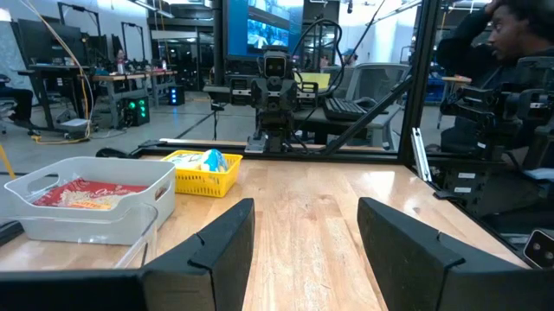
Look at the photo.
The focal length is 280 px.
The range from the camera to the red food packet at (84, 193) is 0.440 metres.
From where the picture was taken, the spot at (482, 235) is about 0.444 metres away.
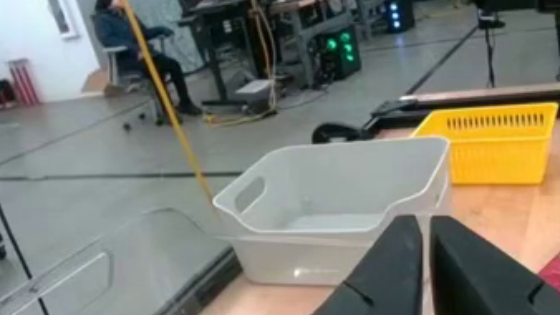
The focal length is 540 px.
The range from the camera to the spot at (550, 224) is 0.438 metres.
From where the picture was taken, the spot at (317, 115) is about 3.852 metres away.
